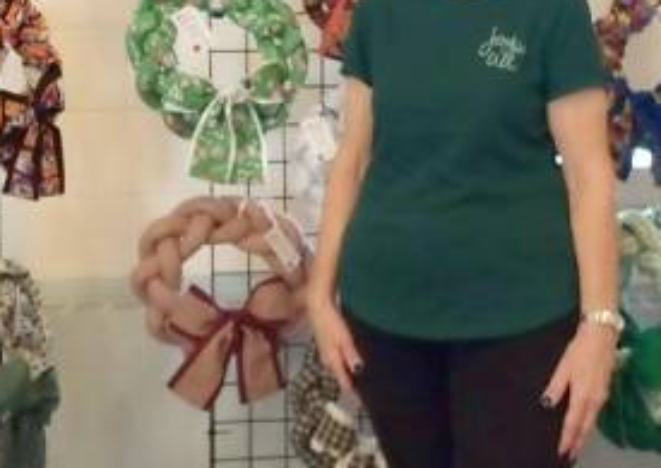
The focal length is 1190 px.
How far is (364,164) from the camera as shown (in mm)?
1731

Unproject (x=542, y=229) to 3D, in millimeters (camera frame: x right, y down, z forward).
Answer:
(273, -7, 1534)

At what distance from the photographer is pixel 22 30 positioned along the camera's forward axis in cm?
211

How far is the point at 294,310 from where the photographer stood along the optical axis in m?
2.27

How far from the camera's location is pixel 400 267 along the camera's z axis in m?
1.57

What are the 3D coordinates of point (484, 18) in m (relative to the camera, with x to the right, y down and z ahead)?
(0.20, -0.28, 1.55)

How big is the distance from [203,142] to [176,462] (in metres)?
0.88

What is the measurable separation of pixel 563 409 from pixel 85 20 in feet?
4.97

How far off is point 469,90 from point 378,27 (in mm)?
196

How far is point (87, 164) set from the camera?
8.67 feet

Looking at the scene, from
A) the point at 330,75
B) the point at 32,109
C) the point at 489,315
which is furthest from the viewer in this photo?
the point at 330,75

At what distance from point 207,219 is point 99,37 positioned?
24.4 inches

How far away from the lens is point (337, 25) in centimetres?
215

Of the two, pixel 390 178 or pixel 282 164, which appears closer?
pixel 390 178

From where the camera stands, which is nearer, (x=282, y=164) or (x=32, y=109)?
(x=32, y=109)

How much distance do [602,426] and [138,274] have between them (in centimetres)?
88

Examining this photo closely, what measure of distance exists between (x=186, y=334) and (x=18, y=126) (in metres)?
0.49

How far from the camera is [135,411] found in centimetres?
271

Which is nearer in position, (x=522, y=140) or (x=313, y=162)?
(x=522, y=140)

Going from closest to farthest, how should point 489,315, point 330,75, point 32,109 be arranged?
point 489,315
point 32,109
point 330,75

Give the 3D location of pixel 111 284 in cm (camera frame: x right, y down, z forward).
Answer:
(-48, 11, 267)

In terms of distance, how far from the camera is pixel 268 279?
230cm

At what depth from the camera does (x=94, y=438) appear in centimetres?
272
